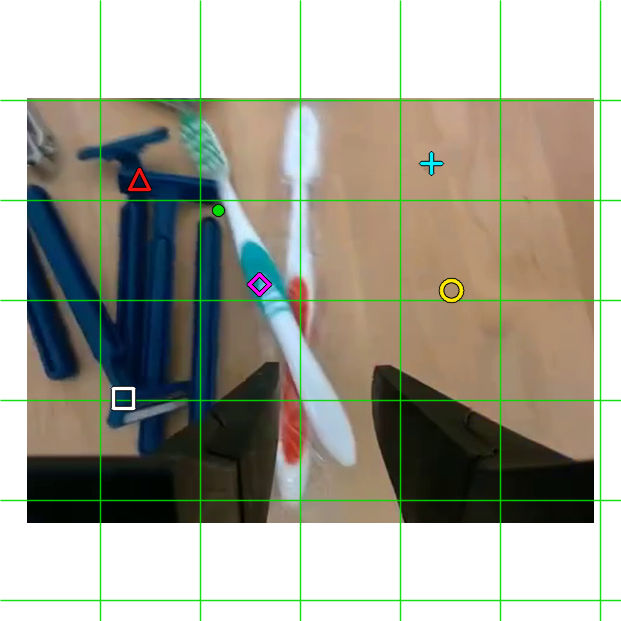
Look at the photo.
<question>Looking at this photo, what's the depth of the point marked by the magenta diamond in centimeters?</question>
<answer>Roughly 15.1 cm from the viewpoint.</answer>
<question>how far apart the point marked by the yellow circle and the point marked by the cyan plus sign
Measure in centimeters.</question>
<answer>Roughly 6.0 cm in a straight line.</answer>
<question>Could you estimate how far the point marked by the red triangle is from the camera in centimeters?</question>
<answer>Depth: 15.9 cm.</answer>
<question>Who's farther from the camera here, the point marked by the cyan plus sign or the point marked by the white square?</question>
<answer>The point marked by the cyan plus sign is more distant.</answer>
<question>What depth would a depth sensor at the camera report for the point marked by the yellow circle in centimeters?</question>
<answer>The point marked by the yellow circle sits about 17.3 cm away.</answer>
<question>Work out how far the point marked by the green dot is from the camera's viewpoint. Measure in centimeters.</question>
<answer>Close to 17.0 cm.</answer>
